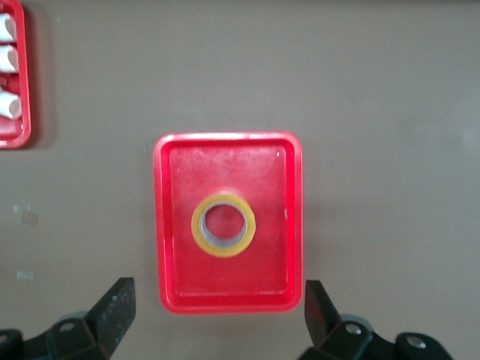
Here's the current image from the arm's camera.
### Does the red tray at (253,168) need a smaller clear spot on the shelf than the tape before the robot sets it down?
no

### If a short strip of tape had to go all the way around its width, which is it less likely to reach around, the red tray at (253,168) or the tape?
the red tray

